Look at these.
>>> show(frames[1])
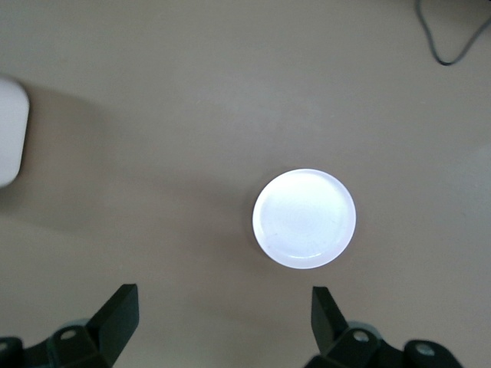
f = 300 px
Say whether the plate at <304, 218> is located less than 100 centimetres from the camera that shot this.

Yes

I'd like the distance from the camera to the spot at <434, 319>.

56.9 centimetres

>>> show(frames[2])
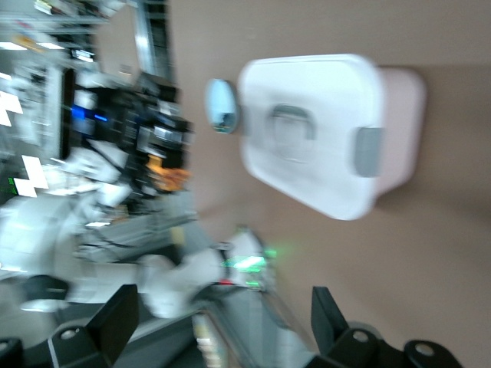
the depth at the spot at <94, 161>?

38.8 centimetres

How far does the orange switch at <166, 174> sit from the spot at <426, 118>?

39.5 centimetres

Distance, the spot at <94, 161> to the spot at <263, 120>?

30.4 centimetres

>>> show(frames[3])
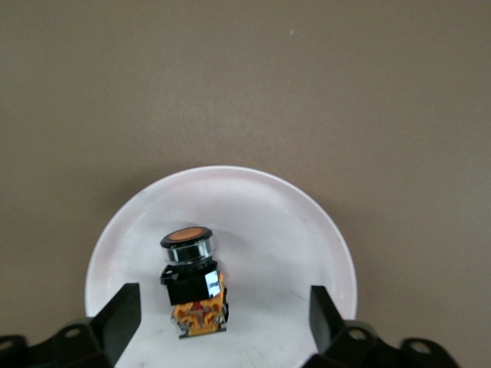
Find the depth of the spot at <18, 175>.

20.9 centimetres

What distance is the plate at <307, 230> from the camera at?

21.0 centimetres

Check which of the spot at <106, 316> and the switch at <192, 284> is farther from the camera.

The switch at <192, 284>

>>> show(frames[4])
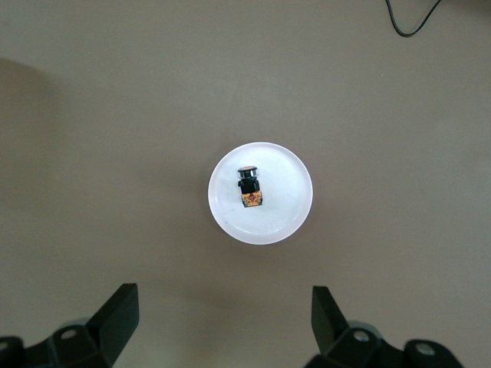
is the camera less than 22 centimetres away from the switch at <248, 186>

No

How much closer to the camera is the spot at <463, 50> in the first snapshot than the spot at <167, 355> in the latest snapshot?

8.5 centimetres

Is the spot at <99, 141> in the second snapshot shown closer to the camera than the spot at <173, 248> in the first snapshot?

Yes

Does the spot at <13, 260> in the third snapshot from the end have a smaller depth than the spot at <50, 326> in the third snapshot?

No

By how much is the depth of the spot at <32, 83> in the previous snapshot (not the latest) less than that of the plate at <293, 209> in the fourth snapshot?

33.8 centimetres

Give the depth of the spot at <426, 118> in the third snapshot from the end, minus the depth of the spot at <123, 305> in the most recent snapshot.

32.0 centimetres

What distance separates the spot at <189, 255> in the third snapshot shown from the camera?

18.8 centimetres

